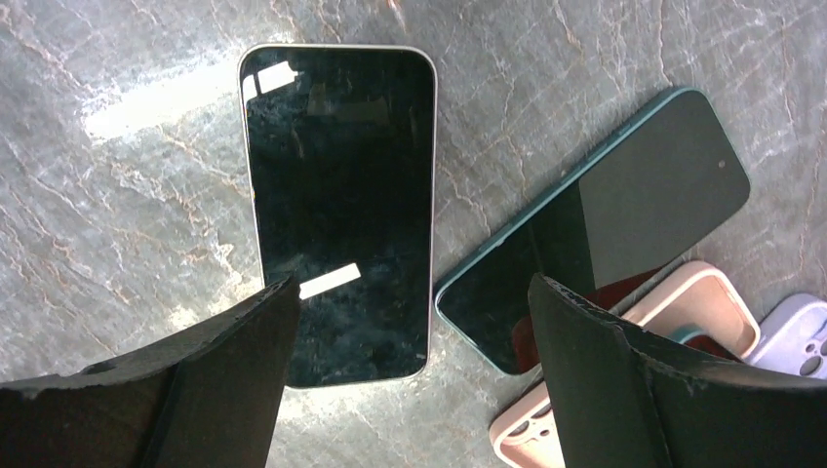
> From the wrist camera, does the purple case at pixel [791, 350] show up left or right of the gripper?
Right
> Still short of the purple case after the jaws advance 50 millimeters straight ahead?
No
